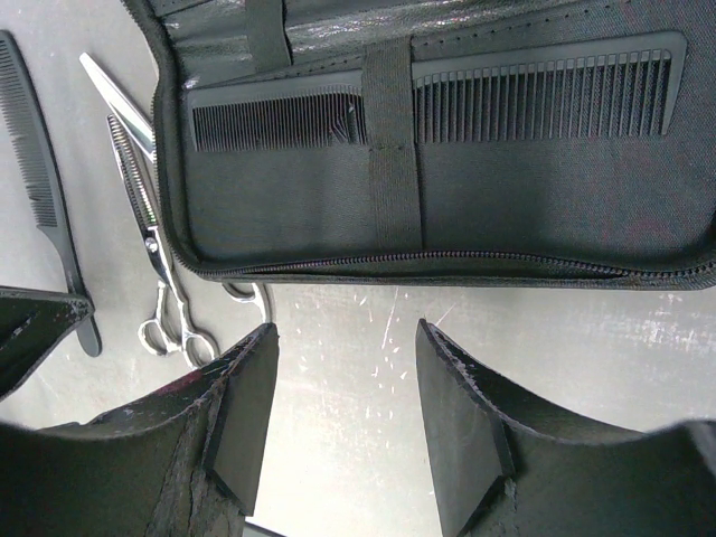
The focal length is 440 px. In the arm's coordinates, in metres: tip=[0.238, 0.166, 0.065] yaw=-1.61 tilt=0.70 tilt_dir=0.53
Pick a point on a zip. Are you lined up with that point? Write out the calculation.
Zip: pixel (453, 254)
Spot straight below the gripper: (398, 285)
Gap right in the image ≈ 0.029 m
Gap up in the image ≈ 0.024 m
Image right, in the arm's axes = (cos(yaw), sin(yaw)) = (cos(-1.61), sin(-1.61)) = (-0.039, -0.999)
Image up, in the arm's axes = (-sin(yaw), cos(yaw)) = (0.999, -0.039)
Move = gap right × image right + gap up × image up = 0.029 × (-0.039, -0.999) + 0.024 × (0.999, -0.039) = (0.023, -0.030) m
Goal = tip + move = (0.238, 0.166) + (0.023, -0.030) = (0.261, 0.136) m
Distance to move = √(0.023² + (-0.030)²) = 0.038 m
Lined up (within 0.02 m)? 0.038 ≥ 0.02, so no
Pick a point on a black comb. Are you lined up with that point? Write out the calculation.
Black comb: pixel (24, 120)
Spot straight below the gripper: (398, 285)
Gap right in the image ≈ -0.239 m
Gap up in the image ≈ 0.072 m
Image right, in the arm's axes = (cos(yaw), sin(yaw)) = (cos(-1.61), sin(-1.61)) = (-0.039, -0.999)
Image up, in the arm's axes = (-sin(yaw), cos(yaw)) = (0.999, -0.039)
Move = gap right × image right + gap up × image up = -0.239 × (-0.039, -0.999) + 0.072 × (0.999, -0.039) = (0.081, 0.236) m
Goal = tip + move = (0.238, 0.166) + (0.081, 0.236) = (0.319, 0.402) m
Distance to move = √(0.081² + 0.236²) = 0.250 m
Lined up (within 0.02 m)? 0.250 ≥ 0.02, so no
